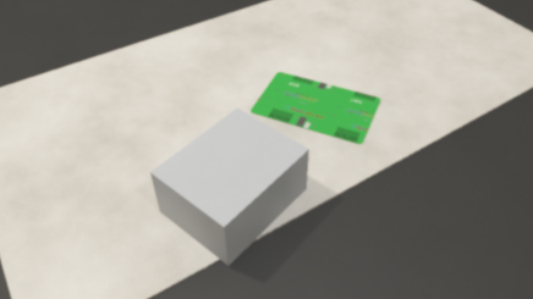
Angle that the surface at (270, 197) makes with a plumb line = 0 degrees
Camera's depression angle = 46 degrees
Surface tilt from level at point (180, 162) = 0 degrees
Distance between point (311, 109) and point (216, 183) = 122 mm
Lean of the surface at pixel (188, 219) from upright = 0 degrees
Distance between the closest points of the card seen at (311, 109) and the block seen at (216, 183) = 34 mm
